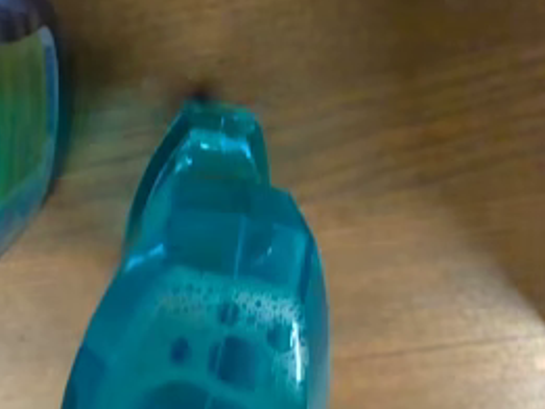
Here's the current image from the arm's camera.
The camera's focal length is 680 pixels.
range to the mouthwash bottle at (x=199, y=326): 4 inches
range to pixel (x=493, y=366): 10 inches
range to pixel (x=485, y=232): 9 inches
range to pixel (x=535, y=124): 9 inches
